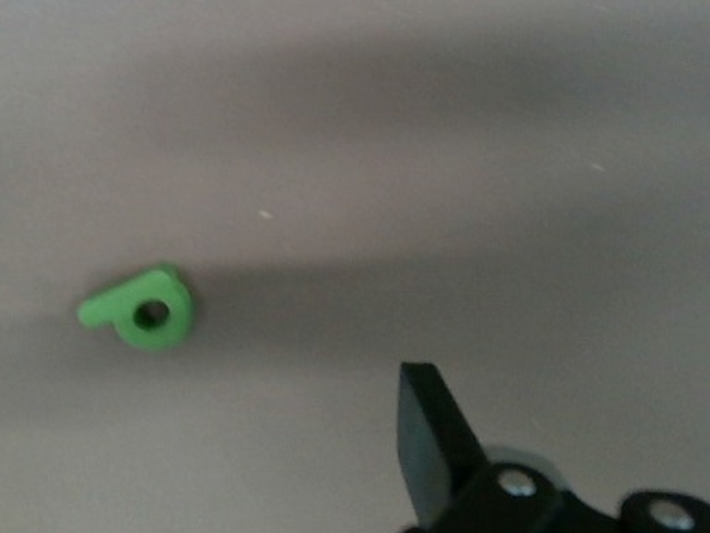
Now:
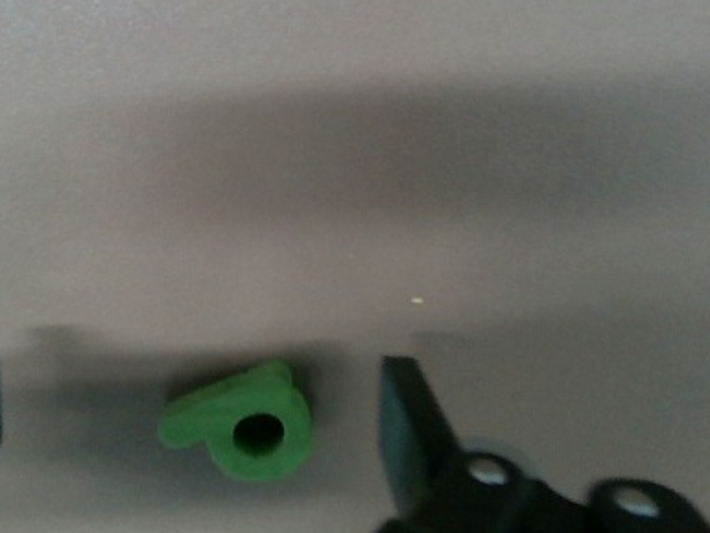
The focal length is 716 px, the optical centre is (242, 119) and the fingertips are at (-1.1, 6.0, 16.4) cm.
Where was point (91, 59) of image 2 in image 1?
[11, 44]
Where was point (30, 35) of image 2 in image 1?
out of view
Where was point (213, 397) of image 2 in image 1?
[117, 288]
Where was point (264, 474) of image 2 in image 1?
[157, 344]
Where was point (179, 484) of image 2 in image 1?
[97, 352]
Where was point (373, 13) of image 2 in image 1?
[221, 3]
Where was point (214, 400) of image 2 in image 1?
[118, 290]
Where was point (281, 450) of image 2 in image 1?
[169, 326]
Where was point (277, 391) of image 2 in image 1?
[163, 283]
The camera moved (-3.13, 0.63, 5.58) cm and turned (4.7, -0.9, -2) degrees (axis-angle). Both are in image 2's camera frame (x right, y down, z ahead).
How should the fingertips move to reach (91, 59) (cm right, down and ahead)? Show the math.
Same point in image 1: (11, 44)
Lens distortion: small
Without the rotation = (11, 44) rotated by (-4.7, 0.9, 2) degrees = (26, 95)
Shift in x = 26 - 91 = -65 px
Pixels from centre = 26 - 242 = -216 px
Depth = (focal length · move right - pixels from centre · move ahead) / shift = (716 · (-3.13) - (-216) · 5.58) / (-65) = (-2241.08 - (-1205.28)) / (-65) = -1035.8 / (-65) = 15.9 cm
Right of the camera = (x - centre x) · depth / focal length = (91 - 242) · 15.9 / 716 = -3.4 cm
Down from the camera = (y - centre y) · depth / focal length = (59 - 119) · 15.9 / 716 = -1.3 cm
Offset = (right, down, depth) - fingertips = (-3.4, -1.3, 15.9) - (-1.1, 6.0, 16.4) = (-2.3, -7.3, -0.5) cm
Between the fingers? no
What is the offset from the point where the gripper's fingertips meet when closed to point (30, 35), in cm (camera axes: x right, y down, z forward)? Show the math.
Same point in image 1: out of view, so can't triangulate
Depth by eye ≈ 15.9 cm
Right of the camera = (x - centre x) · depth / focal length = (30 - 242) · 15.9 / 716 = -4.7 cm
Down from the camera = (y - centre y) · depth / focal length = (35 - 119) · 15.9 / 716 = -1.9 cm
Offset = (right, down, depth) - fingertips = (-4.7, -1.9, 15.9) - (-1.1, 6.0, 16.4) = (-3.6, -7.9, -0.5) cm
Between the fingers? no
